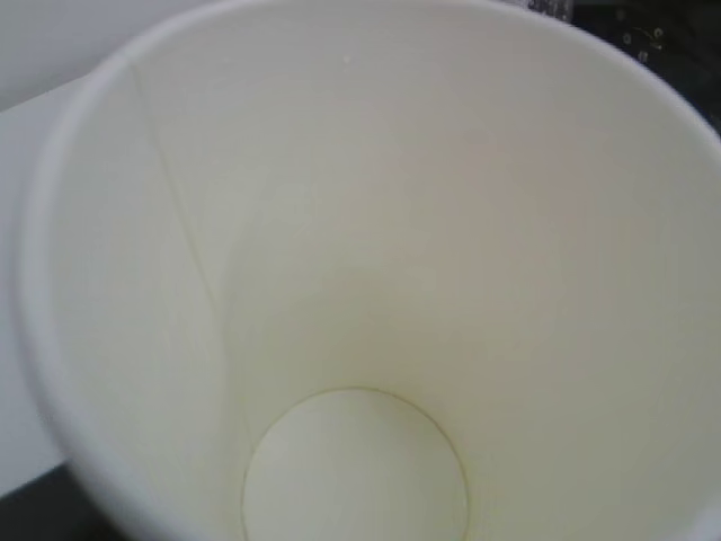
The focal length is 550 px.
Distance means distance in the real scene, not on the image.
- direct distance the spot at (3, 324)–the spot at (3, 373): 33 millimetres.
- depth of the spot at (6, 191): 363 millimetres.
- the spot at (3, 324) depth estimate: 286 millimetres.
